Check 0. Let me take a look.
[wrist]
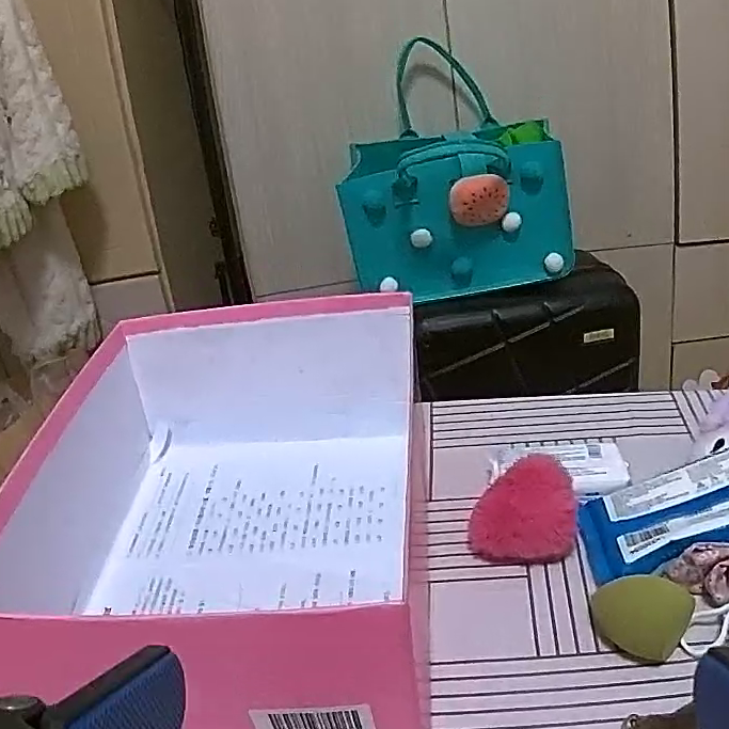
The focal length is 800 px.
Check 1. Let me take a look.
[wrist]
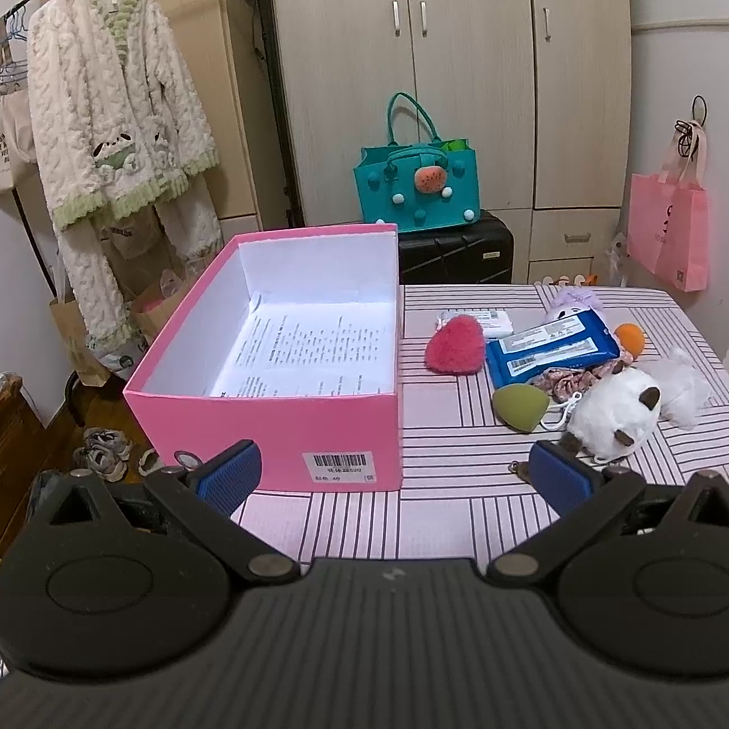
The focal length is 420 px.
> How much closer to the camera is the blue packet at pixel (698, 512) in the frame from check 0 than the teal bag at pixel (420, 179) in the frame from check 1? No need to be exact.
492 millimeters
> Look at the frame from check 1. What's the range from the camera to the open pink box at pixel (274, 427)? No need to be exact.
262 millimeters
